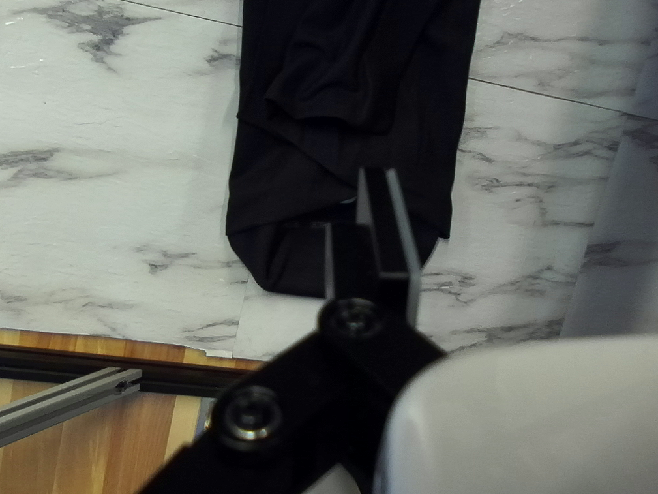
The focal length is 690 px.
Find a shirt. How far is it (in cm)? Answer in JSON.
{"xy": [366, 23], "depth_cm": 51.0}
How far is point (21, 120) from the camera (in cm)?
52.0
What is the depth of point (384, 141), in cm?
54.1
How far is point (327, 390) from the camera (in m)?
0.100
